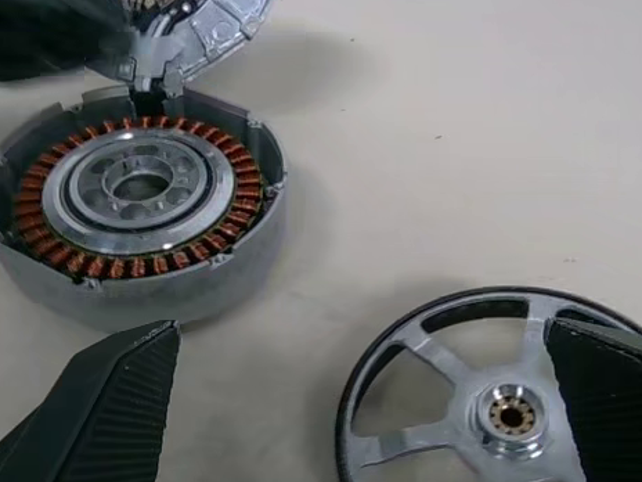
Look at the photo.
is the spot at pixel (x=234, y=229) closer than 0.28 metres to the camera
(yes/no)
Yes
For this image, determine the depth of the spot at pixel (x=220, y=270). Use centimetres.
14.9 centimetres
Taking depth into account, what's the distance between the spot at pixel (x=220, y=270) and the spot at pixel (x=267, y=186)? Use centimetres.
5.1 centimetres
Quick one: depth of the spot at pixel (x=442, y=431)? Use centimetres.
12.4 centimetres
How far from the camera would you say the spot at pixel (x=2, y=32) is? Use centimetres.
11.7 centimetres
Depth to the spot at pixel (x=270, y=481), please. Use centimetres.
13.1 centimetres
